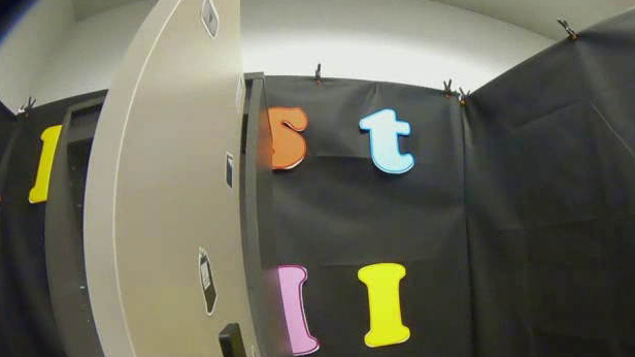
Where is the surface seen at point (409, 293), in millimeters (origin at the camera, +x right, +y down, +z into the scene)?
(275, 403, 933)

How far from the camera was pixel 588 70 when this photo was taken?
545mm

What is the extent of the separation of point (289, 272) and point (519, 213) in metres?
0.677

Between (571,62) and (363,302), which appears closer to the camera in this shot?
(571,62)

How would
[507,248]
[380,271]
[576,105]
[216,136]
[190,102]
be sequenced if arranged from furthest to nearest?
1. [380,271]
2. [507,248]
3. [576,105]
4. [216,136]
5. [190,102]

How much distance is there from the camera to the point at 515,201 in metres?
0.783

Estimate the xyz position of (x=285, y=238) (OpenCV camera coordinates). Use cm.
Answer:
(-9.7, 18.9, 93.3)

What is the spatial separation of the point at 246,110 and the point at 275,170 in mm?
504

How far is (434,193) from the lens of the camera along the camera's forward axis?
103.6cm

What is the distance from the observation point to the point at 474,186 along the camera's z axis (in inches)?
38.99

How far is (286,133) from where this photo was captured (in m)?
0.990

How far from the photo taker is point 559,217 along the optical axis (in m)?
0.614

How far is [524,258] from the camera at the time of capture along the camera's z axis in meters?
0.718

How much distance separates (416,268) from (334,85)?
753mm

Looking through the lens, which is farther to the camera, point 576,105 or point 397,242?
point 397,242

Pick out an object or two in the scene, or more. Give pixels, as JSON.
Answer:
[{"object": "open cabinet door", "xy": [162, 198]}]

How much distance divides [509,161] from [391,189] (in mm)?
380

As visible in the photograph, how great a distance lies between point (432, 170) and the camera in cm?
106.2
